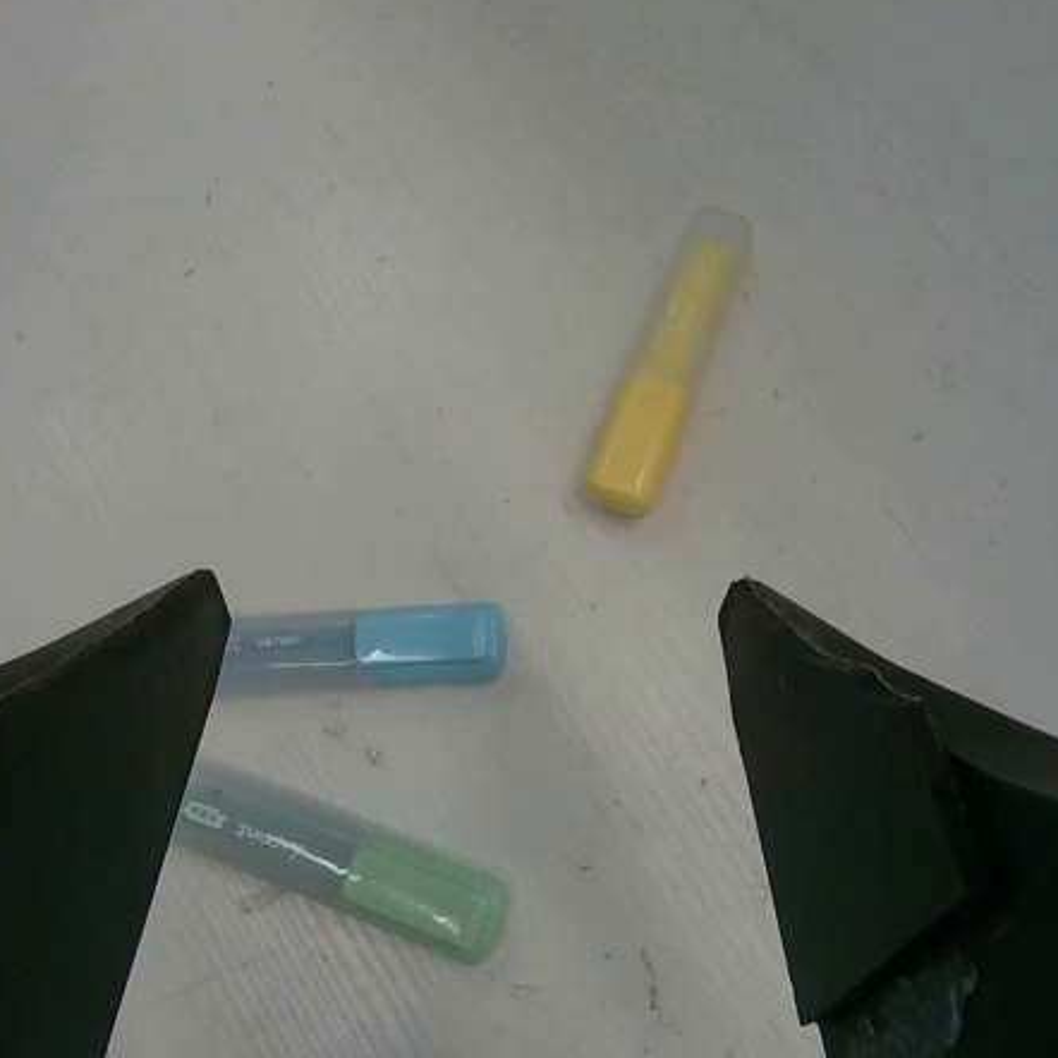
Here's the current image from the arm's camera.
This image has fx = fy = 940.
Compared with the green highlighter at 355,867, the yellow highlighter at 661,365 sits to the right in the photo.
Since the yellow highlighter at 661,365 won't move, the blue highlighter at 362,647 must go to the right in the image to meet it.
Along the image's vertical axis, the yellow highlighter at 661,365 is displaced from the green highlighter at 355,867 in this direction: up.
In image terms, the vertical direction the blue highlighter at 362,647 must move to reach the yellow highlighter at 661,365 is up.
